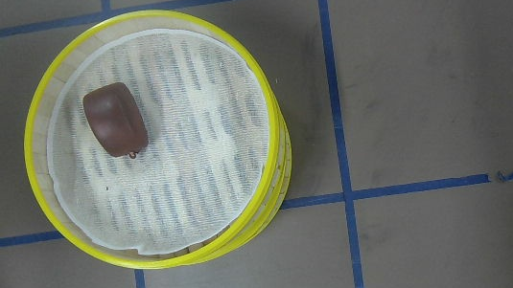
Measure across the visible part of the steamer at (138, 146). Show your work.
True size ~ 23.0 cm
Edge pixels: (30, 186), (275, 97)
Size in pixels = sqrt((275 - 30)**2 + (186 - 97)**2) = 261 px
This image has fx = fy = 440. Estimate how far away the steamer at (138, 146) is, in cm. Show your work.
Depth = focal length * true size / size in pixels = 440 * 23.0 / 261 = 38.8 cm
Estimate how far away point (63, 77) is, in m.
0.398
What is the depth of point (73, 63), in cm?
39.3
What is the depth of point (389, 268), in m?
0.488
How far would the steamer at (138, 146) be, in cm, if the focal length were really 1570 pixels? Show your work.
Depth = focal length * true size / size in pixels = 1570 * 23.0 / 261 = 138.4 cm
